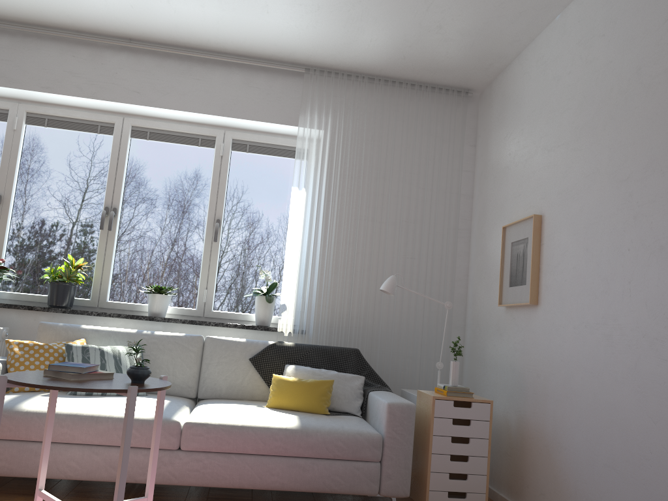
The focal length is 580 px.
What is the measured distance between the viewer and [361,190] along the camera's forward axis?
4315 millimetres

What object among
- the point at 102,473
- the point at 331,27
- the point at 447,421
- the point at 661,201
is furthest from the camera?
the point at 331,27

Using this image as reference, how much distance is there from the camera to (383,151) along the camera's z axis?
4.36m

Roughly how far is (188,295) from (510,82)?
2.79 m

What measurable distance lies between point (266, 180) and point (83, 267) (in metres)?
1.51

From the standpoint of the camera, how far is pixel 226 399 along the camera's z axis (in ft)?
12.1

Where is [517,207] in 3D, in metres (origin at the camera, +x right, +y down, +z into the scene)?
(1.17, -0.34, 3.69)

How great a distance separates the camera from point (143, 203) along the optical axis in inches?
173

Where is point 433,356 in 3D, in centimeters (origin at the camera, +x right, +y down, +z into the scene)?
(73, 70, 423)

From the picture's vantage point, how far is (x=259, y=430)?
2984 mm

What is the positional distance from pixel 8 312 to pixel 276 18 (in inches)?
105

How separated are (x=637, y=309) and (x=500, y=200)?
1.65 m

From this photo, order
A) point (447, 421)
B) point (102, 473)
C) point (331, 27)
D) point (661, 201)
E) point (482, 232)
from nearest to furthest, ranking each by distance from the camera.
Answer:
point (661, 201) < point (102, 473) < point (447, 421) < point (331, 27) < point (482, 232)

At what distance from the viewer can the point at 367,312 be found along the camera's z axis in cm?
421

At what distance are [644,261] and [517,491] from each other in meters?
1.60

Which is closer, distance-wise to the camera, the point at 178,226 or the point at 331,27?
the point at 331,27

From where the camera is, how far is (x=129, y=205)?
437cm

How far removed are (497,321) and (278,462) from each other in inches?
67.9

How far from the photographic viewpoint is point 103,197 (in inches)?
171

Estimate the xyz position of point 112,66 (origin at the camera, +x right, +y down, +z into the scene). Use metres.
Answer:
(-1.61, -1.41, 4.21)

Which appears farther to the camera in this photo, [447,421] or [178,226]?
[178,226]

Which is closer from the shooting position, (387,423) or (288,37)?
(387,423)

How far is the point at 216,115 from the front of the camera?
14.0ft
